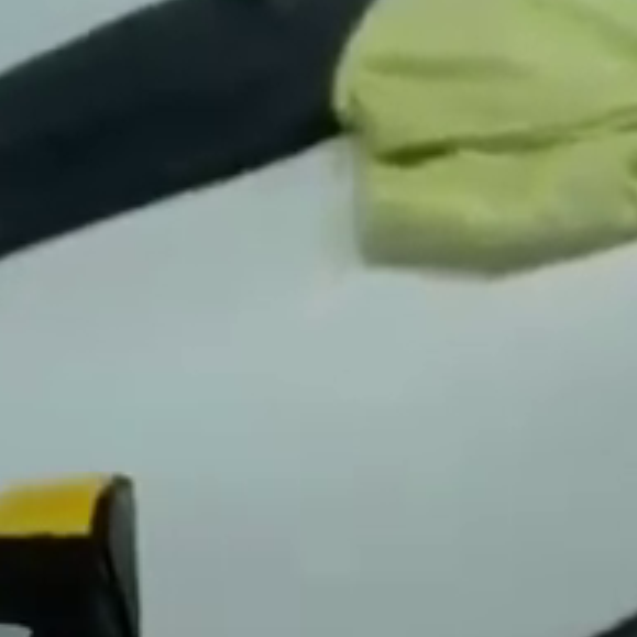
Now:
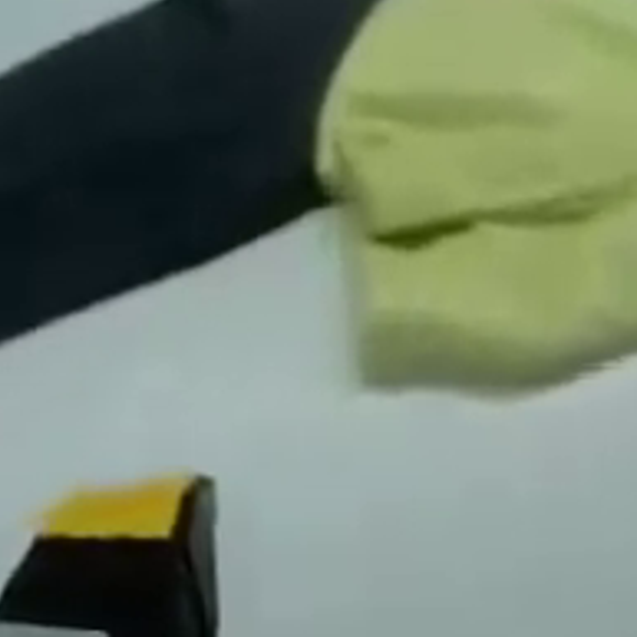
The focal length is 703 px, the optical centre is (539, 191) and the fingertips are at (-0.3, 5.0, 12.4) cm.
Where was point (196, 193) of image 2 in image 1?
[234, 125]
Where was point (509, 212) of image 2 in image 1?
[483, 142]
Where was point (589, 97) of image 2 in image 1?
[555, 60]
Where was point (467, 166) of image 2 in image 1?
[451, 108]
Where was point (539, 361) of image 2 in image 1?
[506, 250]
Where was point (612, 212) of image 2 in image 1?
[566, 146]
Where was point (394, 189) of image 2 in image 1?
[393, 123]
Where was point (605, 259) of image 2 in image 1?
[559, 181]
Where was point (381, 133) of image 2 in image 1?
[385, 84]
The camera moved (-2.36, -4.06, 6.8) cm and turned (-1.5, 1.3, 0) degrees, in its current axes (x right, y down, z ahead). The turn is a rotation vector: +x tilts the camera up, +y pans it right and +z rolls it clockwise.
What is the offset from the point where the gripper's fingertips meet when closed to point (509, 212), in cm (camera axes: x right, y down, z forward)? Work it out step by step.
In image 1: (483, 142)
Lens distortion: small
With the camera's turn undone = (483, 142) rotated by (1.5, -1.3, 0) degrees = (467, 123)
Parallax in y = 123 − 212 = -89 px
Pixels from centre = 123 − 191 = -68 px
Depth = (focal length × move down − pixels from centre × move ahead) ÷ parallax = (703 × (-4.06) − (-68) × 6.8) ÷ (-89) = (-2854.18 − (-462.4)) ÷ (-89) = -2391.78 ÷ (-89) = 26.9 cm
Right of the camera = (x − centre x) × depth ÷ focal length = (509 − 539) × 26.9 ÷ 703 = -1.1 cm
Down from the camera = (y − centre y) × depth ÷ focal length = (212 − 191) × 26.9 ÷ 703 = 0.8 cm
Offset = (right, down, depth) − fingertips = (-1.1, 0.8, 26.9) − (-0.3, 5.0, 12.4) = (-0.8, -4.2, 14.5) cm
If I closed now, would that point be between the fingertips? no
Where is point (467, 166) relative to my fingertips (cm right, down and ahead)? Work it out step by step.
In image 1: (451, 108)
Lens distortion: small
With the camera's turn undone = (451, 108) rotated by (1.5, -1.3, 0) degrees = (434, 89)
Parallax in y = 89 − 166 = -77 px
Pixels from centre = 89 − 191 = -102 px
Depth = (focal length × move down − pixels from centre × move ahead) ÷ parallax = (703 × (-4.06) − (-102) × 6.8) ÷ (-77) = (-2854.18 − (-693.6)) ÷ (-77) = -2160.58 ÷ (-77) = 28.1 cm
Right of the camera = (x − centre x) × depth ÷ focal length = (467 − 539) × 28.1 ÷ 703 = -2.9 cm
Down from the camera = (y − centre y) × depth ÷ focal length = (166 − 191) × 28.1 ÷ 703 = -1.0 cm
Offset = (right, down, depth) − fingertips = (-2.9, -1.0, 28.1) − (-0.3, 5.0, 12.4) = (-2.6, -6.0, 15.7) cm
If I closed now, would that point be between the fingertips? no
